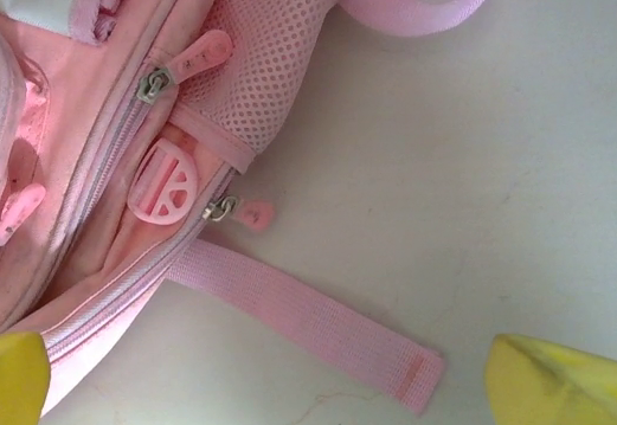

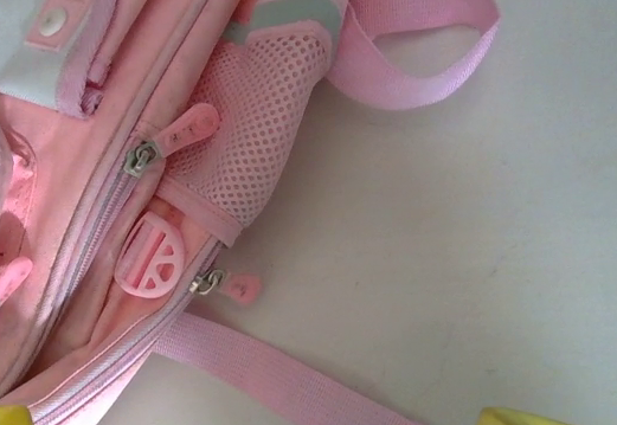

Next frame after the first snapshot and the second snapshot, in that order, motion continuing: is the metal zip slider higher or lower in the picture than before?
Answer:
Lower.
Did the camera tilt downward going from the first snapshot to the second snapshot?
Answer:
No.
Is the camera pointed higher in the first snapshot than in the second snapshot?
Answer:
No.
